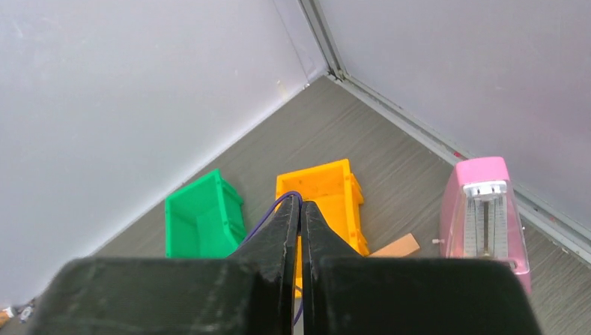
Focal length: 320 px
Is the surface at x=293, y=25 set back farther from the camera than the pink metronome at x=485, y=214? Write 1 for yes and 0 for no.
1
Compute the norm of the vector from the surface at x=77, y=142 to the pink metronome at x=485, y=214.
approximately 26.4 in
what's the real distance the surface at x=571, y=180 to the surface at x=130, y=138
approximately 28.3 in
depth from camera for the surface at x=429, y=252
approximately 17.1 in
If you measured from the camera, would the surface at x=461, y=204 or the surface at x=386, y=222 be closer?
the surface at x=461, y=204
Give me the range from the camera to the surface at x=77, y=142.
approximately 24.2 in
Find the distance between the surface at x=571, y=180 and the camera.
approximately 14.6 in
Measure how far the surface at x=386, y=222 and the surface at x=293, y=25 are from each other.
approximately 17.8 in
